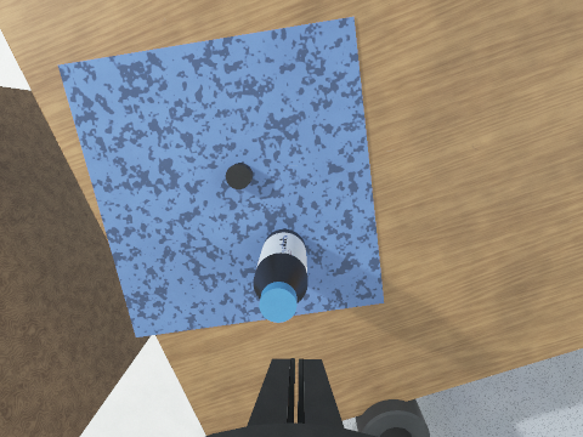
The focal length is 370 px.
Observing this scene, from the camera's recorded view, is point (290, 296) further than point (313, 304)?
No

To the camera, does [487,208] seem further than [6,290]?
No

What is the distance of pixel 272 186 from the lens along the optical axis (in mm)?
416

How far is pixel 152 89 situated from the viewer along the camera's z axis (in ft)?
1.291

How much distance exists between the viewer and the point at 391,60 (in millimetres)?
384

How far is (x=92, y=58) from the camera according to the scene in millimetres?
390

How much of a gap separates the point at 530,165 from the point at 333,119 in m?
0.226

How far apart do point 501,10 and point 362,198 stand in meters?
0.235

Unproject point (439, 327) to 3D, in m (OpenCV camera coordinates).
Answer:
(0.184, 0.135, 0.456)

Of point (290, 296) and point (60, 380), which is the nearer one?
point (290, 296)

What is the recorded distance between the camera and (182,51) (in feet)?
1.260

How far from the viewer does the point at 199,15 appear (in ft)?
1.241

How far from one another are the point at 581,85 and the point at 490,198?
0.147 metres

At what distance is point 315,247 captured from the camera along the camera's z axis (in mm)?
432

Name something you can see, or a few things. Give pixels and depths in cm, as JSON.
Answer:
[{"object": "bottle", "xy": [281, 274], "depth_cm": 31.6}, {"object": "cap", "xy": [238, 176], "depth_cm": 39.5}]

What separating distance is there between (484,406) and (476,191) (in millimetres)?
545

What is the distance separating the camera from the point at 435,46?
0.380m

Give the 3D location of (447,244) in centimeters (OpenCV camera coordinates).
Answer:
(18.3, 3.1, 43.1)
